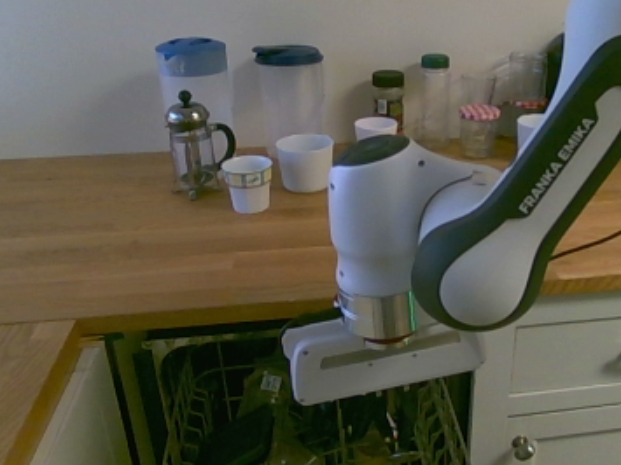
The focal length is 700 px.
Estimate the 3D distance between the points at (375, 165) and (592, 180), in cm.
17.9
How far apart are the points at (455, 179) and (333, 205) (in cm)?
11.0
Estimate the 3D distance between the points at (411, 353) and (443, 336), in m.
0.036
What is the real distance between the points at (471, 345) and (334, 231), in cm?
19.5
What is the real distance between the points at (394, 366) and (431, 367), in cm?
3.9
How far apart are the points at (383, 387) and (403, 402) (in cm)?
3.2
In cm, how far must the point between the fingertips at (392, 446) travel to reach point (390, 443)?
2.0
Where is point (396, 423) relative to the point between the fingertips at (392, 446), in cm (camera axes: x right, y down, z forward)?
0.4, -3.3, -2.7
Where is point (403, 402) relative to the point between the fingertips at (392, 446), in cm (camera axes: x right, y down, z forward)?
1.1, -5.8, -3.6
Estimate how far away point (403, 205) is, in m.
0.603
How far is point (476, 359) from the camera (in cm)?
71.6
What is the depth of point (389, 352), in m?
0.693
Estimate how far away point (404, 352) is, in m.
0.694
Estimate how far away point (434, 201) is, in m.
0.606
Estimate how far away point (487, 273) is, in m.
0.520
